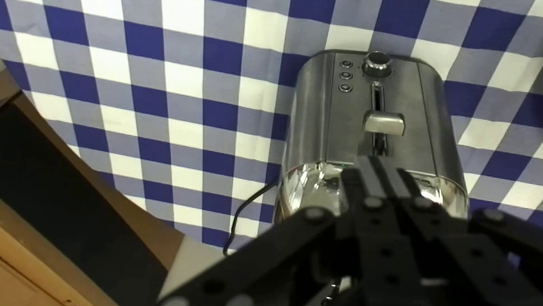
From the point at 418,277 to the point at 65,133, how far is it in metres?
0.58

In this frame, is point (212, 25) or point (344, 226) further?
point (212, 25)

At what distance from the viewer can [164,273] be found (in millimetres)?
1083

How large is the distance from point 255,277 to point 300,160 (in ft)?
0.73

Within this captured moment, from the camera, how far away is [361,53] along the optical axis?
1.330ft

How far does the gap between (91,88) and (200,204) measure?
0.22 meters

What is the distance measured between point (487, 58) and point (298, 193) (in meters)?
0.24

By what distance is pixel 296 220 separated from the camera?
119mm

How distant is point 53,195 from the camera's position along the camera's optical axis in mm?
838

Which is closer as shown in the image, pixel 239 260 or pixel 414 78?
pixel 239 260

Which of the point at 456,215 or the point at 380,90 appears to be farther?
the point at 380,90

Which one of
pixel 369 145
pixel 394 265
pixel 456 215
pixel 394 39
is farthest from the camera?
pixel 394 39

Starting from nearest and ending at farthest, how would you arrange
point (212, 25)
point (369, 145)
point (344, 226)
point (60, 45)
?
point (344, 226)
point (369, 145)
point (212, 25)
point (60, 45)

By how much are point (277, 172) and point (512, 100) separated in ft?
0.95

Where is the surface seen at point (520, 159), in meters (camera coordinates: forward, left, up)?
(0.458, -0.287, -0.008)

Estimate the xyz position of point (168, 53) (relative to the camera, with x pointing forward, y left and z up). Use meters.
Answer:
(0.467, 0.115, 0.112)

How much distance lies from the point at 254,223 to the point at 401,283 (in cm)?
54.7

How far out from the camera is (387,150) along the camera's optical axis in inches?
11.83

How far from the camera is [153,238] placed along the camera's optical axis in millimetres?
1055

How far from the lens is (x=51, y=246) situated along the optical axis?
32.08 inches

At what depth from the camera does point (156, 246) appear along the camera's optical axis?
3.474 feet

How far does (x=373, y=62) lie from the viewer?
0.36 meters

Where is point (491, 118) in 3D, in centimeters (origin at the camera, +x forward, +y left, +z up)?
(43.2, -23.8, 3.8)
